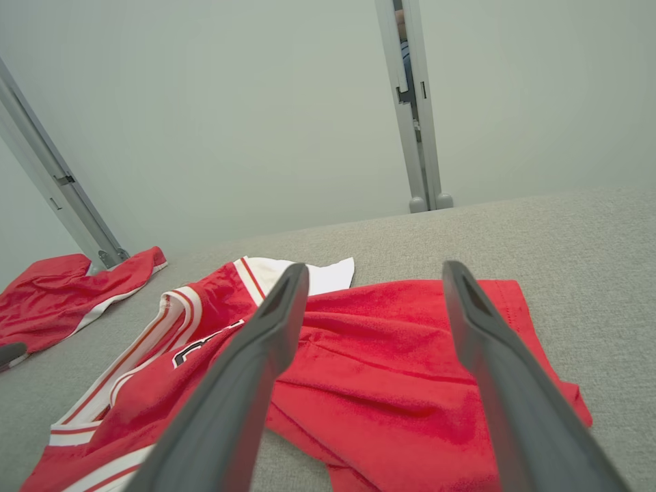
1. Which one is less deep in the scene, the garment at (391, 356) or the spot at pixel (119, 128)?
garment at (391, 356)
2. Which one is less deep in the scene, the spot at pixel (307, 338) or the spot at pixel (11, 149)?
spot at pixel (307, 338)
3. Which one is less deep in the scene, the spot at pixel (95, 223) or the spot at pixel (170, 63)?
spot at pixel (170, 63)
